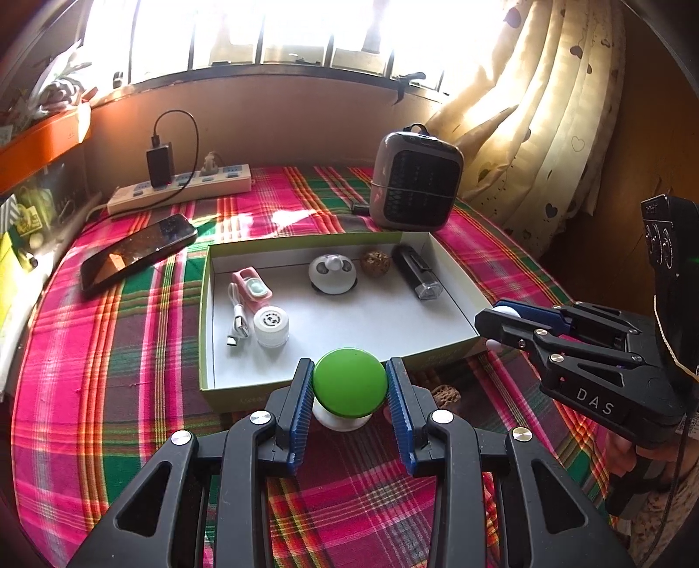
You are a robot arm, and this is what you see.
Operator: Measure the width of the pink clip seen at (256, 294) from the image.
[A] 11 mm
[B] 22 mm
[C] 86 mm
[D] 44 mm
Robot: B
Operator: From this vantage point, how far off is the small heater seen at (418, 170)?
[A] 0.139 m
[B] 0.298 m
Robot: B
